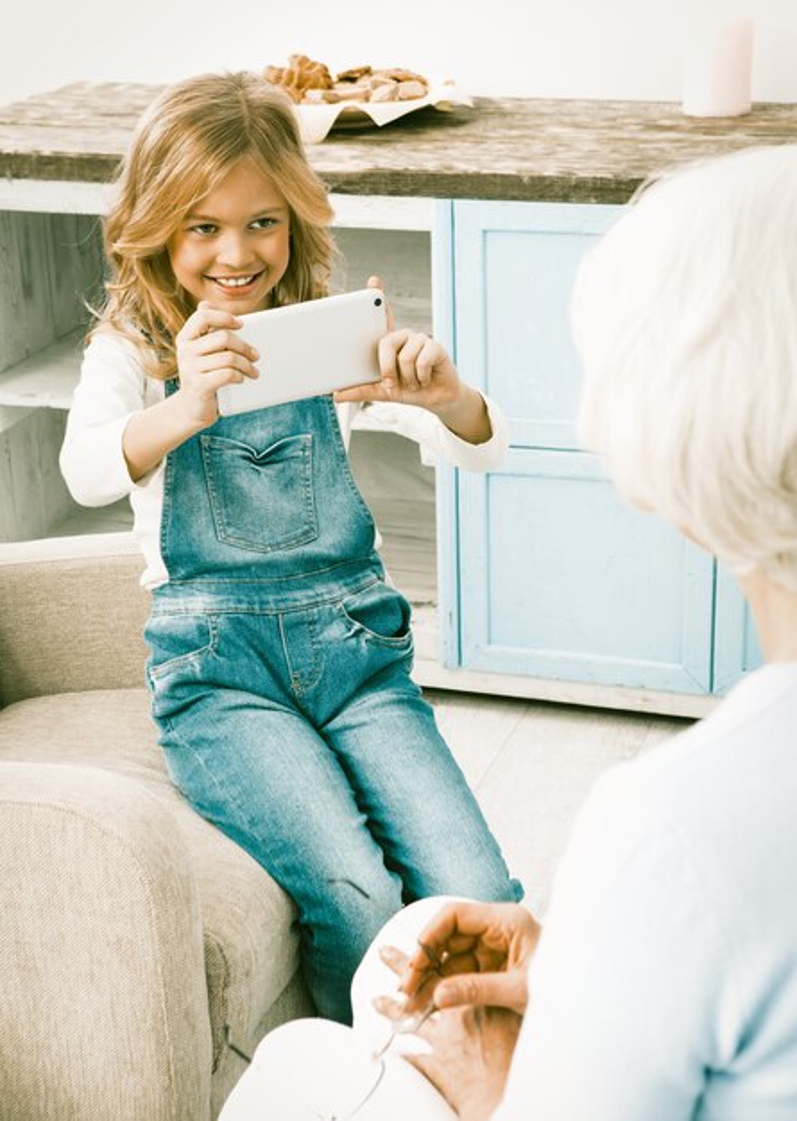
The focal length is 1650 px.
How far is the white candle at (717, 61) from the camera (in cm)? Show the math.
Edges: (717, 17), (717, 118)
Actual size: about 16.8 cm
Size in pixels = 118 - 17 = 101 px
Depth = focal length * actual size / size in pixels = 1650 * 16.8 / 101 = 274.5 cm
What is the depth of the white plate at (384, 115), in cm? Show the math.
Edges: (301, 138), (472, 97)
Actual size: about 28.9 cm
Size in pixels = sqrt((472 - 301)^2 + (138 - 97)^2) = 176 px
Depth = focal length * actual size / size in pixels = 1650 * 28.9 / 176 = 270.9 cm
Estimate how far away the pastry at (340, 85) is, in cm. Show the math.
Edges: (266, 78), (427, 79)
Actual size: about 27.7 cm
Size in pixels = sqrt((427 - 266)^2 + (79 - 78)^2) = 161 px
Depth = focal length * actual size / size in pixels = 1650 * 27.7 / 161 = 283.9 cm
